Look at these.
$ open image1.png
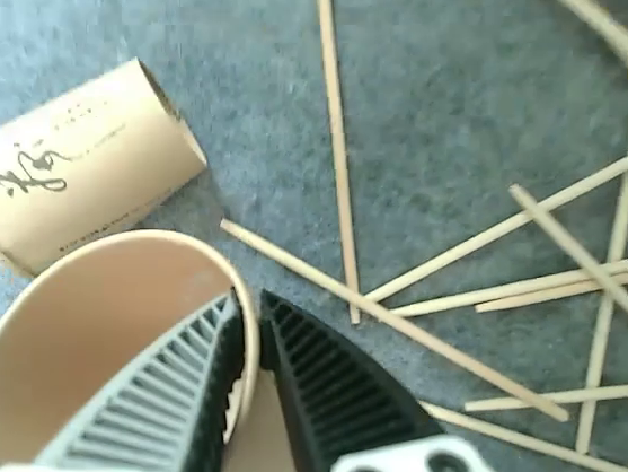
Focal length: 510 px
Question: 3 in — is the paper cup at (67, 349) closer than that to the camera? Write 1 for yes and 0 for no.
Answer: 0

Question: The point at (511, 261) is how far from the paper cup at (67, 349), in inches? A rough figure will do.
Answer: Around 8 in.

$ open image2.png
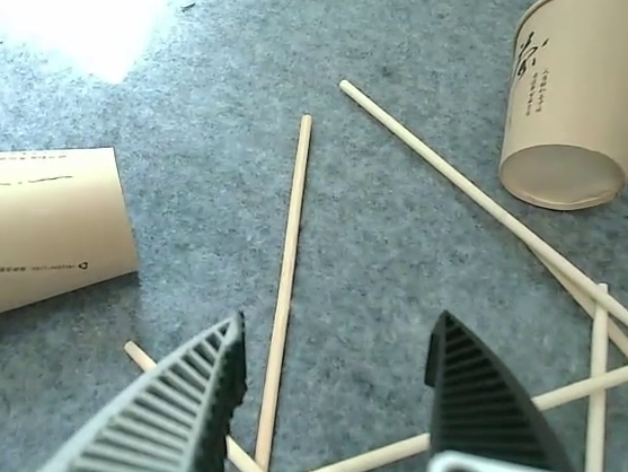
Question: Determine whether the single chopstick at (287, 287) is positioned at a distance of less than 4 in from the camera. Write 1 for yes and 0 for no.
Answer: 0

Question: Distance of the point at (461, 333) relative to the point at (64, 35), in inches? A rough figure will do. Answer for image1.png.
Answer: Around 10 in.

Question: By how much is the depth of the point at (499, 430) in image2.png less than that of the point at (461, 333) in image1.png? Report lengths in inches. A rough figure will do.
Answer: 7 in.

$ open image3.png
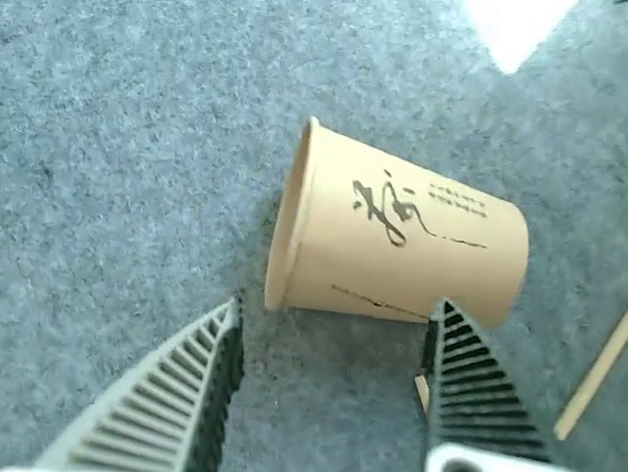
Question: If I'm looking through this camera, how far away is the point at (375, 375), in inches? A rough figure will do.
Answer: Around 8 in.

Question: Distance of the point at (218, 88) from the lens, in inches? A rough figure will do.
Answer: Around 8 in.

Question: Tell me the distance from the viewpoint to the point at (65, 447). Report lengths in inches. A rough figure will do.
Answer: Around 3 in.

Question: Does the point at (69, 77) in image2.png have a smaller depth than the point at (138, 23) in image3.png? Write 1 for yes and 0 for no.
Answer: 0

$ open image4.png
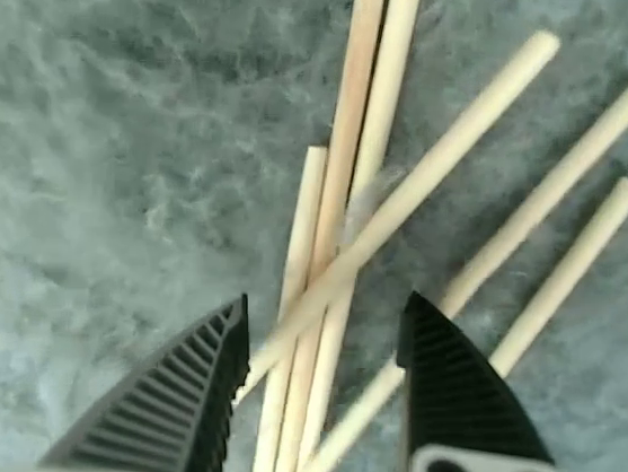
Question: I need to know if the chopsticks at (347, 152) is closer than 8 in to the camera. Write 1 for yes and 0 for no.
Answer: 1

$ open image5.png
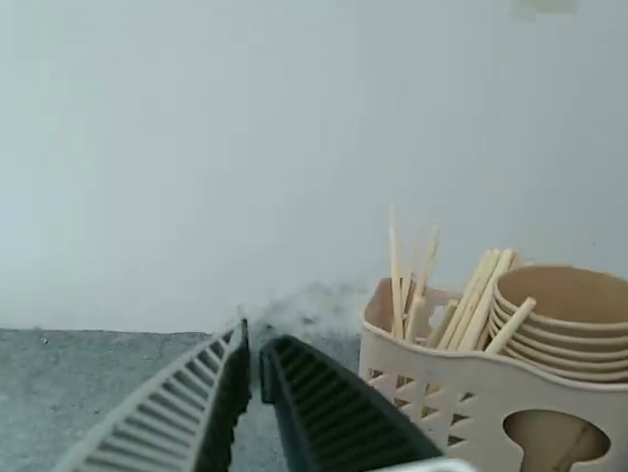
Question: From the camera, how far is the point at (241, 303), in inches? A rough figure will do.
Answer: Around 21 in.

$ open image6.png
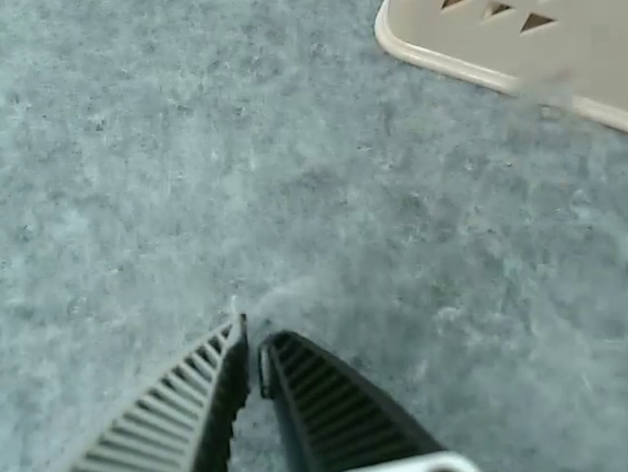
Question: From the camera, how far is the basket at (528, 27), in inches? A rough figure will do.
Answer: Around 7 in.

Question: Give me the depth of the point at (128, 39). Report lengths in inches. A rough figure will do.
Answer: Around 7 in.

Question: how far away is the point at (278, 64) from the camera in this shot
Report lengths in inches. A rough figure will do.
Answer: Around 7 in.

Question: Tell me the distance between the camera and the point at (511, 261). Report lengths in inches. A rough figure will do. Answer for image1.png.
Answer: Around 10 in.

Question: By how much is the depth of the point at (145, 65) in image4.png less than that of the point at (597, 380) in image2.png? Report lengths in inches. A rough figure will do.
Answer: 4 in.

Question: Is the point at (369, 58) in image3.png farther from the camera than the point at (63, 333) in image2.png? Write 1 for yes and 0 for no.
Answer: 1

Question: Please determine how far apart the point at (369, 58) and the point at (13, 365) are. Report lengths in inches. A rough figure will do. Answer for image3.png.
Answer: Around 8 in.

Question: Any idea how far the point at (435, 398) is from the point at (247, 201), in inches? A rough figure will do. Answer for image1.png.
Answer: Around 6 in.

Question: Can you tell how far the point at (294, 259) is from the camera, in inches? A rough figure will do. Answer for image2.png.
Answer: Around 8 in.

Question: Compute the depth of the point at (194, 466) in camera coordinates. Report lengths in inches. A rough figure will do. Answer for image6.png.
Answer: Around 3 in.

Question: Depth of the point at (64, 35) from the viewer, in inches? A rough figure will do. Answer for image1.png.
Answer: Around 10 in.

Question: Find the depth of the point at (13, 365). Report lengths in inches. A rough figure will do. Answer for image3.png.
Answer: Around 8 in.

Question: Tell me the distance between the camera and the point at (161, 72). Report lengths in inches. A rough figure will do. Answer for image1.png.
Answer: Around 10 in.

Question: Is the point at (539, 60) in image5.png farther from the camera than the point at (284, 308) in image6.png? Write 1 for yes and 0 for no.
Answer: 1

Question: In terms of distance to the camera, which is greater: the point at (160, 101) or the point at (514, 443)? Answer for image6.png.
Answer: The point at (160, 101).

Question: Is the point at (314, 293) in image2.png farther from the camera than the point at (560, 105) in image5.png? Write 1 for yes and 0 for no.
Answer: 0

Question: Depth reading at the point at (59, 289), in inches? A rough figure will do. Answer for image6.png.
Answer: Around 6 in.

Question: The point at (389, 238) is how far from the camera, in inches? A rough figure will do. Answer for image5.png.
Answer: Around 20 in.

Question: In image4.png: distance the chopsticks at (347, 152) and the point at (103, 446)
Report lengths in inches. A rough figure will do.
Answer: Around 3 in.

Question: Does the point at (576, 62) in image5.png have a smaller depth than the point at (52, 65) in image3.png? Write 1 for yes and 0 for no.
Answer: 0

